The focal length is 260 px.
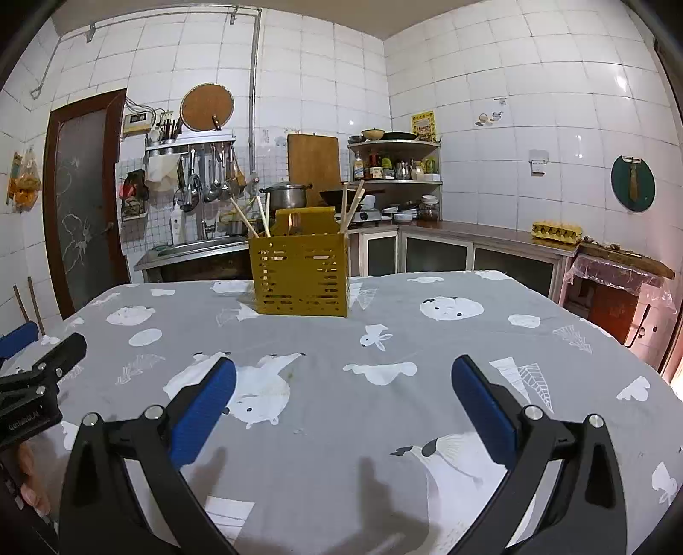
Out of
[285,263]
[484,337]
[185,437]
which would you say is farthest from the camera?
[285,263]

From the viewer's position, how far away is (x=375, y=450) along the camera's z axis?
0.17 meters

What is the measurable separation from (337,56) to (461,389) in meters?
2.54

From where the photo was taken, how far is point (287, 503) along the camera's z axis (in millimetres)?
123

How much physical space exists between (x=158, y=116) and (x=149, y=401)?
5.681 ft

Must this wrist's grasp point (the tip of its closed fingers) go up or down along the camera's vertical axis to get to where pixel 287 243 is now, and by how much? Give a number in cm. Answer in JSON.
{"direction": "up", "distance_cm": 9.1}

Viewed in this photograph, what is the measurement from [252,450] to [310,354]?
14.8cm

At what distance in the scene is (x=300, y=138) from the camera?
1.70 m

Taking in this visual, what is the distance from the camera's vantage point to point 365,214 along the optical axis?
1.57 meters

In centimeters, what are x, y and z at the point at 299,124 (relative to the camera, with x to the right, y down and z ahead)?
(-31.5, -115.5, 168.7)

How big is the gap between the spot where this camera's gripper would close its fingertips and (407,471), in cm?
11.1

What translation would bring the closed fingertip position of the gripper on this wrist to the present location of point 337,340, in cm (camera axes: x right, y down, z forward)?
(-0.7, 4.1, 20.5)

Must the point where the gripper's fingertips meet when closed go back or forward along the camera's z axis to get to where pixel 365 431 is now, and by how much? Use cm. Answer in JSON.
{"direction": "forward", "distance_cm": 6.1}

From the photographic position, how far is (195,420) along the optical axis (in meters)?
0.07

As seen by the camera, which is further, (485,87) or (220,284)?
(485,87)

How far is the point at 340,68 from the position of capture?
5.647 ft

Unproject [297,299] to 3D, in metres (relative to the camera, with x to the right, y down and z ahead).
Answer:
(-0.071, 0.029, 0.409)

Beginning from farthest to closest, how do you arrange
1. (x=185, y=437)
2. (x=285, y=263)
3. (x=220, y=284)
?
(x=220, y=284) > (x=285, y=263) > (x=185, y=437)

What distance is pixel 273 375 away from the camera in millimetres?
265

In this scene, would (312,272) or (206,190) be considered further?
(206,190)

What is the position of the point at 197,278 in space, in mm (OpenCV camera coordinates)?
(-682, -9, 1102)

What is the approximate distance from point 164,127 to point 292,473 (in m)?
1.77

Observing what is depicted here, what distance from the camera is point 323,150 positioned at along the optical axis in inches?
71.76

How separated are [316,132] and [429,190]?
1020 millimetres

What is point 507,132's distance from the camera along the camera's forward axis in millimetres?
1333

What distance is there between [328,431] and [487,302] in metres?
0.37
